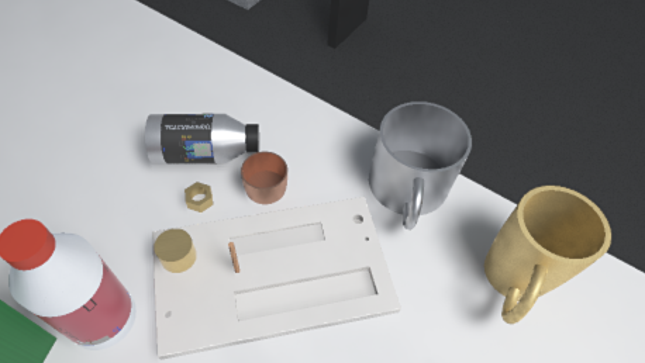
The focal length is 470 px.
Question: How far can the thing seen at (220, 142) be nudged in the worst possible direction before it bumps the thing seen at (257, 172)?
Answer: 7mm.

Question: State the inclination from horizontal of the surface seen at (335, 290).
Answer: 0°.

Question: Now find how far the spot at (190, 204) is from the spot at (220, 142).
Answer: 68mm.

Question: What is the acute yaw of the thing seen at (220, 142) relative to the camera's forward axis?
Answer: 83°.

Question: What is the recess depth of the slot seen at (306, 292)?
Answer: 8mm.

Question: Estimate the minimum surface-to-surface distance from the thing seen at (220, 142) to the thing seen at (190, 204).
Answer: 21mm.

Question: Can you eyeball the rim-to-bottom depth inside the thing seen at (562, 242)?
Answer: 91mm.

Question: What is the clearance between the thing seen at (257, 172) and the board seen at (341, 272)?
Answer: 14mm.

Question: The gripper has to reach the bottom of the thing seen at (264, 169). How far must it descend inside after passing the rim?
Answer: 28mm.

